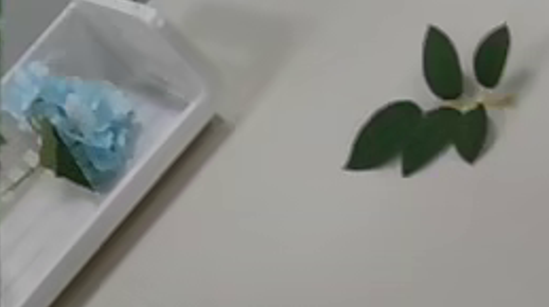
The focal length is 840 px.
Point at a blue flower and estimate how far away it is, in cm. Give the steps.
Location: (71, 113)
Edges: (45, 167), (88, 81)
Apparent size = sqrt((88 - 45)^2 + (167 - 81)^2) = 96 px
Physical size: about 10.1 cm
Depth = focal length * physical size / apparent size = 840 * 10.1 / 96 = 88.4 cm
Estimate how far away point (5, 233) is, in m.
0.922
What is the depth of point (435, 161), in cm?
57.0
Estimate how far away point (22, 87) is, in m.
0.917
